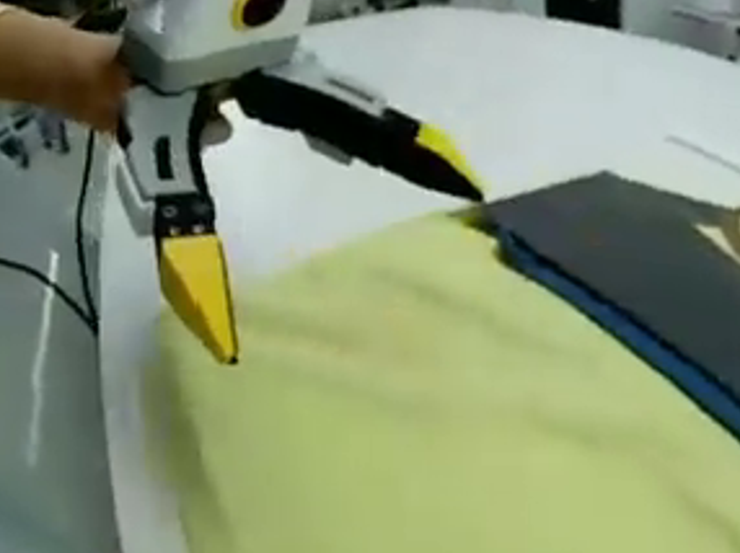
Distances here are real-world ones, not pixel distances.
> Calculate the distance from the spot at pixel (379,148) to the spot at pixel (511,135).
About 36 centimeters apart.
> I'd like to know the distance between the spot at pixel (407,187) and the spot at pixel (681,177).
Around 25 centimeters, point to point.
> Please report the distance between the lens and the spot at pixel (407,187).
The spot at pixel (407,187) sits about 47 centimeters away.
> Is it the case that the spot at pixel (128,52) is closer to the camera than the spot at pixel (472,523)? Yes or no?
No
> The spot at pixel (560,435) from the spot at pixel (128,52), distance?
Looks like 27 centimeters.
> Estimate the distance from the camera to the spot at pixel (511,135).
Depth: 55 centimeters.
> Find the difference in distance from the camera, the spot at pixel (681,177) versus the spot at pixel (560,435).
Close to 22 centimeters.
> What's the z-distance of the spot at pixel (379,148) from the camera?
24 centimeters, roughly.
